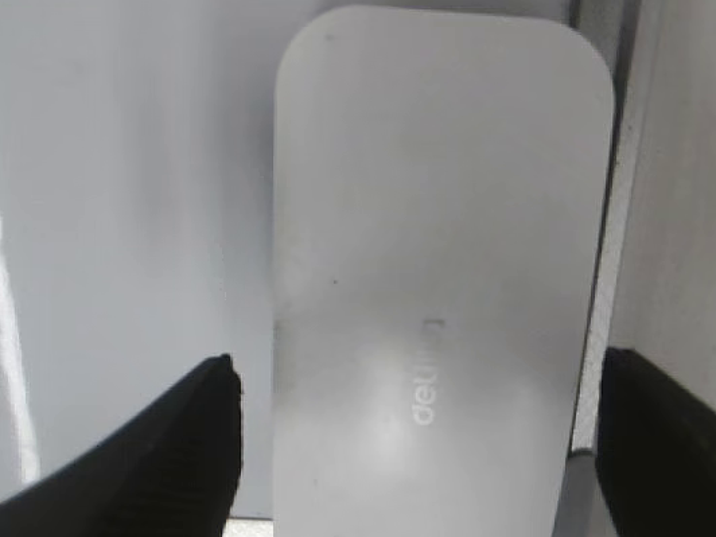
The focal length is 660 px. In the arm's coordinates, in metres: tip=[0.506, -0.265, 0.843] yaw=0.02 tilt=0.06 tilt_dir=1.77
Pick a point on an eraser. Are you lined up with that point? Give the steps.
Eraser: pixel (440, 232)
Spot straight below the gripper: (416, 373)
Gap right in the picture ≈ 0.005 m
Gap up in the picture ≈ 0.028 m
Picture right, in the arm's axes = (cos(yaw), sin(yaw)) = (cos(0.02), sin(0.02)) = (1.000, 0.020)
Picture up, in the arm's axes = (-sin(yaw), cos(yaw)) = (-0.020, 1.000)
Move = gap right × picture right + gap up × picture up = 0.005 × (1.000, 0.020) + 0.028 × (-0.020, 1.000) = (0.004, 0.028) m
Goal = tip + move = (0.506, -0.265) + (0.004, 0.028) = (0.510, -0.237) m
Length of the move = √(0.004² + 0.028²) = 0.028 m
Lined up (within 0.02 m)? 0.028 ≥ 0.02, so no
